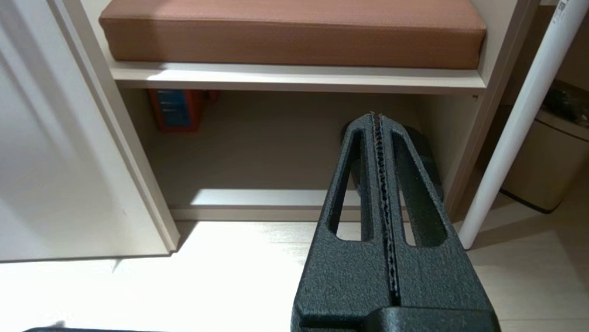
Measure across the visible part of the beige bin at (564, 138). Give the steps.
Real size ≈ 32.2 cm
Edge pixels: (531, 207), (587, 92)
Size in pixels = √((587 − 531)² + (207 − 92)²) = 128 px
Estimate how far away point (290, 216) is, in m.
0.945
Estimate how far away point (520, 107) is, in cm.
63.0
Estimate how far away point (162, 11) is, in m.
0.648
